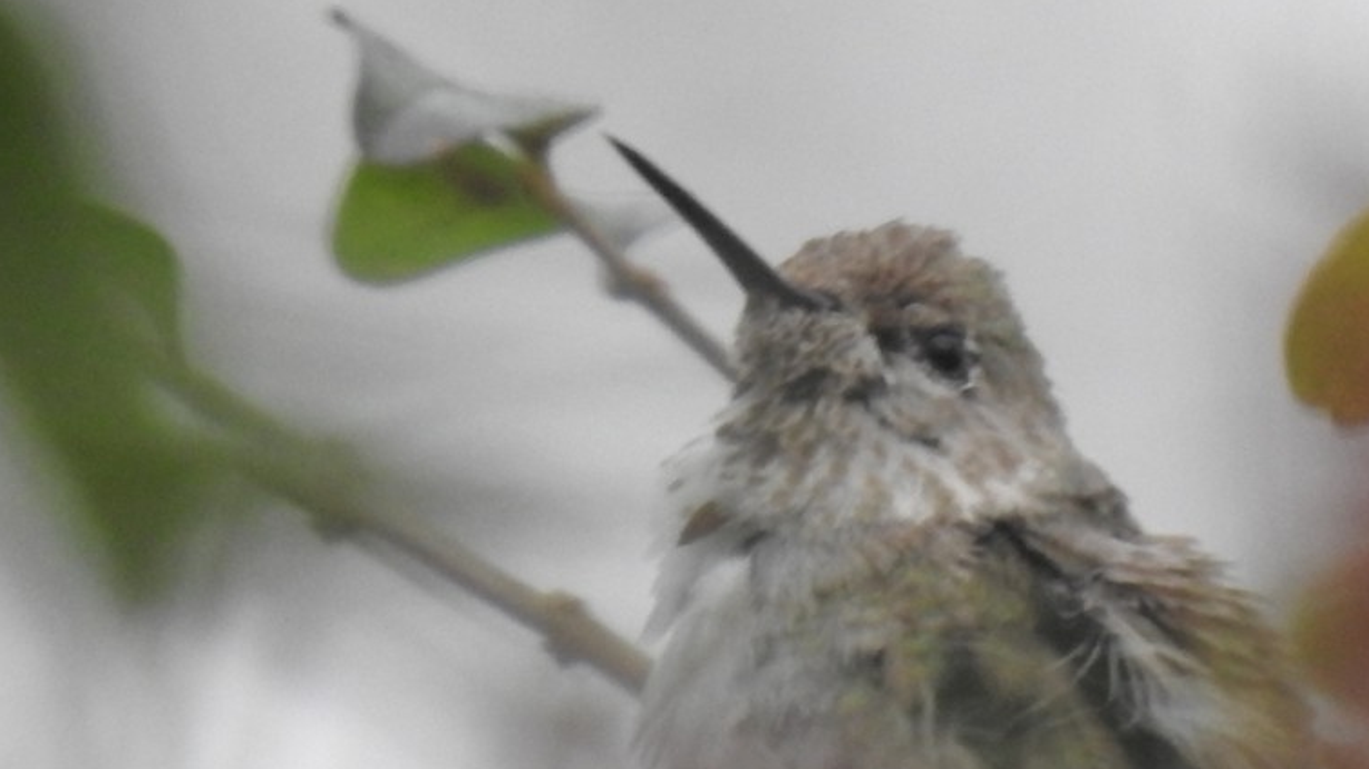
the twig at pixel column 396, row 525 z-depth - 0.224 m
